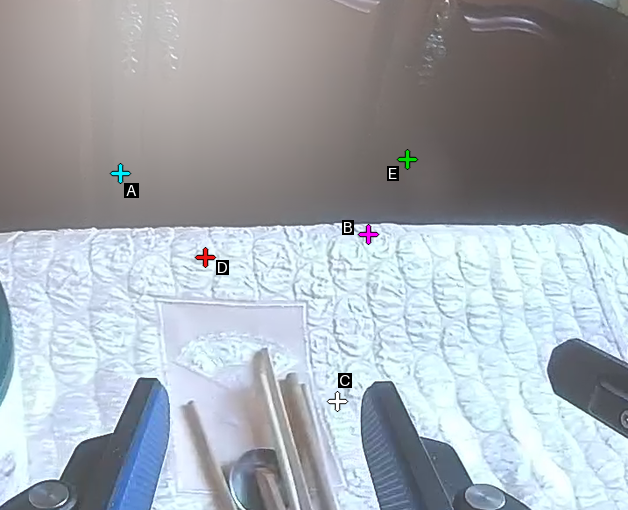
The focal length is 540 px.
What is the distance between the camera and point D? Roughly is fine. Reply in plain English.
Somewhere near 35 centimetres.
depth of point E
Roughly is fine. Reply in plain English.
About 90 centimetres from the camera.
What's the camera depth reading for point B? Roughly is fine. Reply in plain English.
Approximately 40 centimetres.
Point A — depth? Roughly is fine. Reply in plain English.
The depth is 74 centimetres.
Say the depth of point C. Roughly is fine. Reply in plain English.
It's 35 centimetres away.
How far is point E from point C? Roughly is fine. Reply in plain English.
roughly 63 centimetres
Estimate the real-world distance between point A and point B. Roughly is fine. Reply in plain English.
Just about 47 centimetres.
